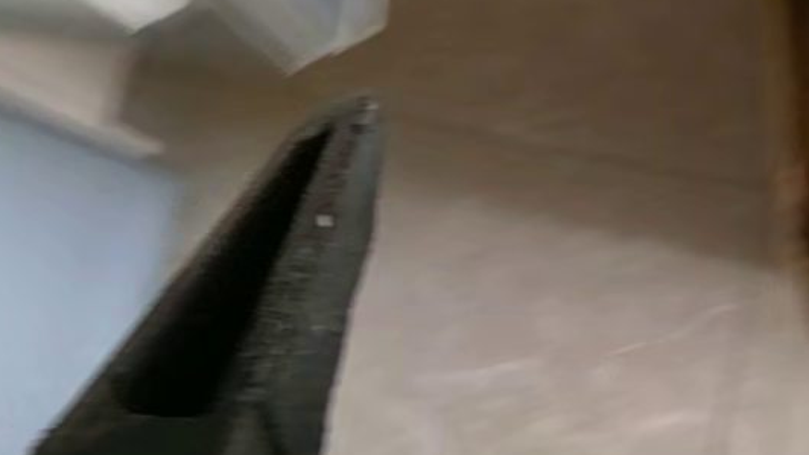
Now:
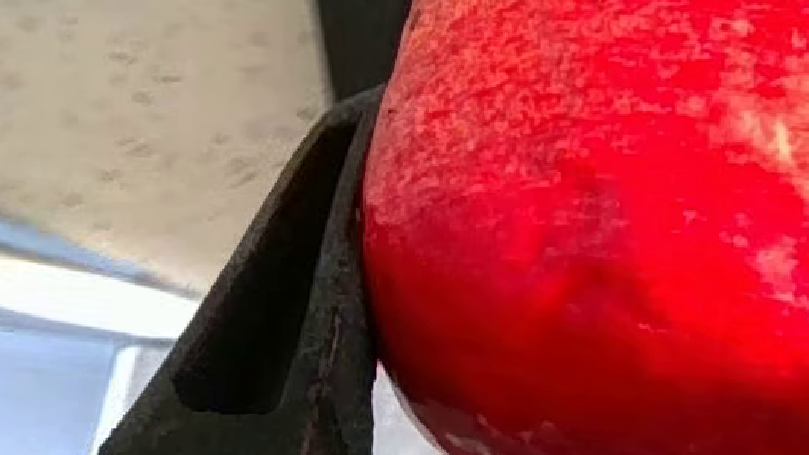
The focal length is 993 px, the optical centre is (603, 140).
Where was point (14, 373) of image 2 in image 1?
[78, 293]
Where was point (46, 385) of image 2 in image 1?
[105, 308]
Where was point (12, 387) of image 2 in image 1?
[78, 306]
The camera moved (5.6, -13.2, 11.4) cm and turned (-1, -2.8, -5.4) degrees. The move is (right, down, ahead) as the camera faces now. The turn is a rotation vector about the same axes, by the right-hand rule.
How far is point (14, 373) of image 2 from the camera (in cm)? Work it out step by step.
Match in image 1: (78, 293)
Lens distortion: small
With the camera's turn undone = (78, 293) rotated by (1, 2.8, 5.4) degrees = (129, 225)
Shift in y = 225 - 373 = -148 px
Pixels from centre = 225 - 140 = 85 px
Depth = (focal length × move down - pixels from centre × move ahead) / shift = (993 × (-13.2) - 85 × 11.4) / (-148) = (-13107.6 - 969) / (-148) = -14076.6 / (-148) = 95.1 cm
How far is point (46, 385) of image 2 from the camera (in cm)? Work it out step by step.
Match in image 1: (105, 308)
Lens distortion: small
With the camera's turn undone = (105, 308) rotated by (1, 2.8, 5.4) degrees = (153, 242)
Shift in y = 242 - 385 = -143 px
Pixels from centre = 242 - 140 = 102 px
Depth = (focal length × move down - pixels from centre × move ahead) / shift = (993 × (-13.2) - 102 × 11.4) / (-143) = (-13107.6 - 1162.8) / (-143) = -14270.4 / (-143) = 99.8 cm
